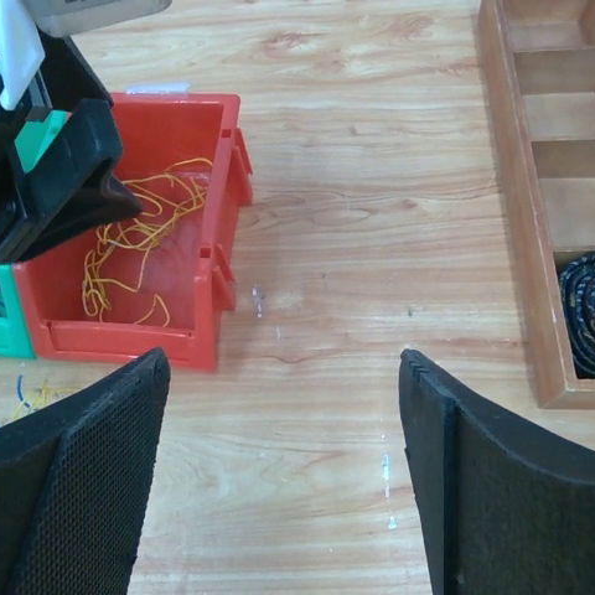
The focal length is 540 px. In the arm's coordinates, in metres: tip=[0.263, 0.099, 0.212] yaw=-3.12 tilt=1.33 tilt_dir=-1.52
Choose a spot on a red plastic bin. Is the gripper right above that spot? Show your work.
Red plastic bin: pixel (177, 129)
Where the gripper would land: (328, 471)
Offset right in the image ≈ -0.100 m
Offset up in the image ≈ 0.226 m
Image right, in the arm's axes = (cos(yaw), sin(yaw)) = (cos(-3.12), sin(-3.12)) = (-1.000, -0.022)
Image up, in the arm's axes = (-sin(yaw), cos(yaw)) = (0.022, -1.000)
Move = offset right × image right + offset up × image up = -0.100 × (-1.000, -0.022) + 0.226 × (0.022, -1.000) = (0.105, -0.224) m
Goal = tip + move = (0.263, 0.099) + (0.105, -0.224) = (0.368, -0.125) m
Length of the move = √(0.105² + (-0.224)²) = 0.247 m
Lined up (within 0.02 m)? 0.247 ≥ 0.02, so no
